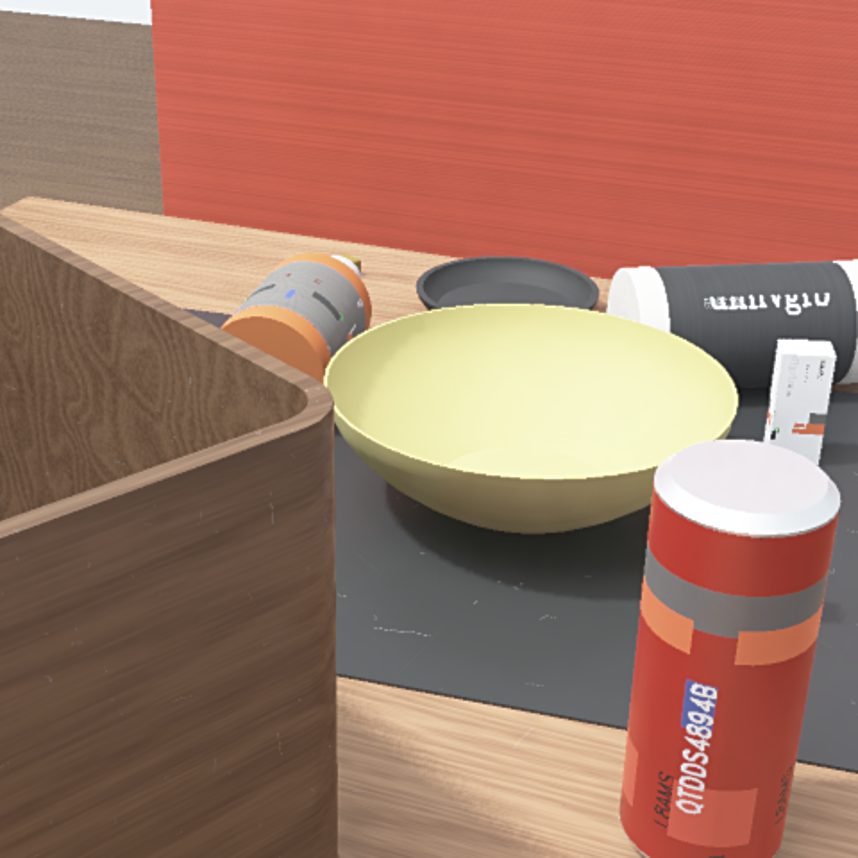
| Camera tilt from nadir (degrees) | 63 |
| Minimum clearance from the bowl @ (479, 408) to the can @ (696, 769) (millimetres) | 108 |
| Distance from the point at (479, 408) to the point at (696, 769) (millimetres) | 310 |
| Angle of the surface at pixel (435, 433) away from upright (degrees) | 55 |
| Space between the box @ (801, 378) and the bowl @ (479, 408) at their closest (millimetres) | 35 |
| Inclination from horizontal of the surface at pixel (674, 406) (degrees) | 48 |
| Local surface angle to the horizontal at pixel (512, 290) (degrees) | 1 |
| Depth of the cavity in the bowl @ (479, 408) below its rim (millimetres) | 55 |
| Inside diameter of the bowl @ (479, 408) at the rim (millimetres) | 182 |
